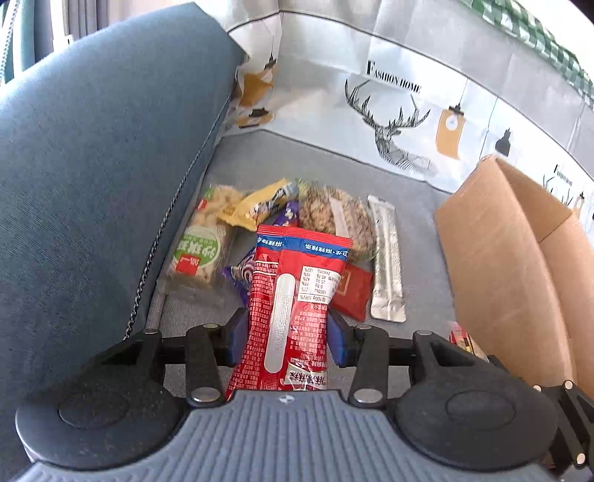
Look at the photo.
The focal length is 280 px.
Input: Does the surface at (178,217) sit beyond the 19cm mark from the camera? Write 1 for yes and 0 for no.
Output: 1
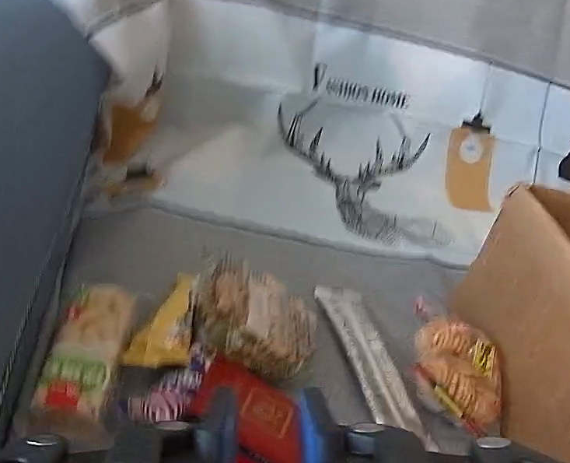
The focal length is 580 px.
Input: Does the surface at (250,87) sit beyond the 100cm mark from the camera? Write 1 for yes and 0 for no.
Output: 0
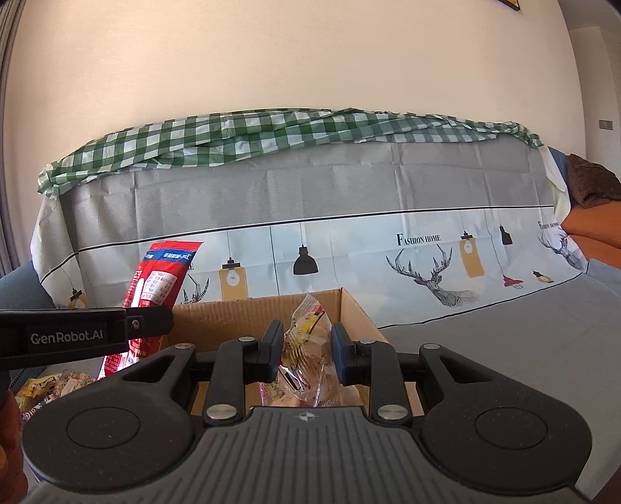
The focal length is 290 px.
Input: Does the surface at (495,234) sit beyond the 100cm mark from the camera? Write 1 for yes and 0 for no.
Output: 0
